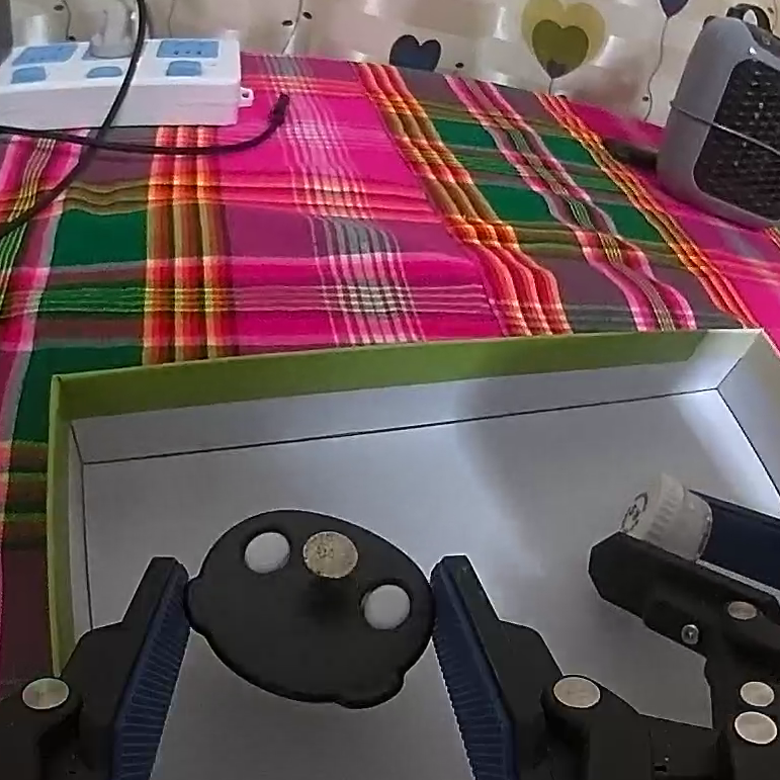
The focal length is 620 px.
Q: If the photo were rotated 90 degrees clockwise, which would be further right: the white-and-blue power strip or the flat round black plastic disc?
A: the white-and-blue power strip
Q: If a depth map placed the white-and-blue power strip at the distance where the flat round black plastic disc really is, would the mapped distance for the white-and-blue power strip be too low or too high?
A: too low
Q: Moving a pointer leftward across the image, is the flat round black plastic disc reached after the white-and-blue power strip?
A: no
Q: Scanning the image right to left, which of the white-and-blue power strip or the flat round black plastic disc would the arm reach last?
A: the white-and-blue power strip
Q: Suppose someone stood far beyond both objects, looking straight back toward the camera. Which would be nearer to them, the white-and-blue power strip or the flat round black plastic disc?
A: the white-and-blue power strip
